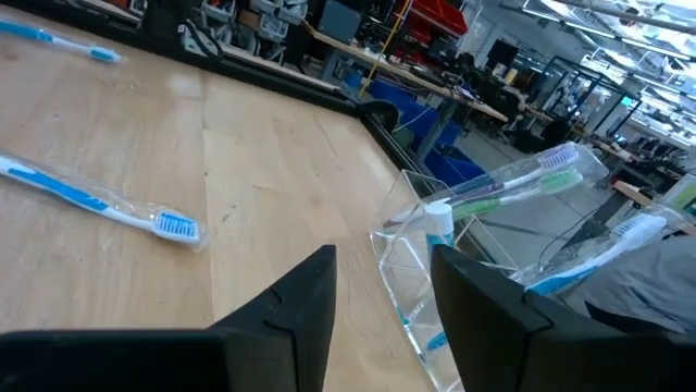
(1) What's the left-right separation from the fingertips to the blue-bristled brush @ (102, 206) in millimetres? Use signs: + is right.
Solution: -183
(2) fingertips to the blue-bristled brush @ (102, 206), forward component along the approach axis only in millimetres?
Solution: 130
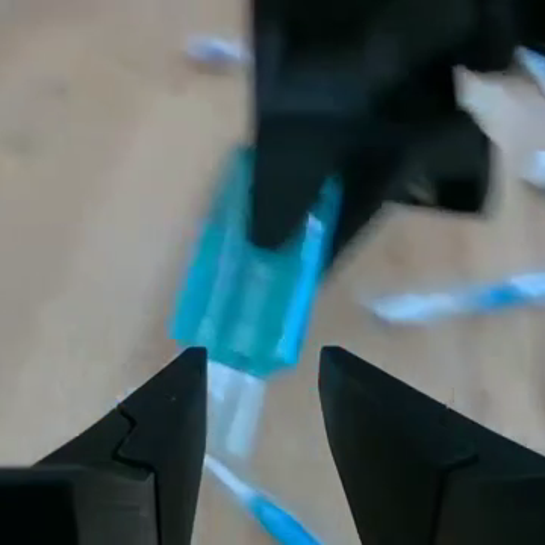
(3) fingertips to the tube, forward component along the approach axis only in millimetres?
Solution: 22
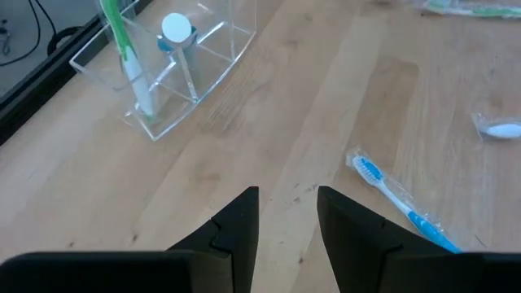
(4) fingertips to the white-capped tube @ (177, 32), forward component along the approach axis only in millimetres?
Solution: 133
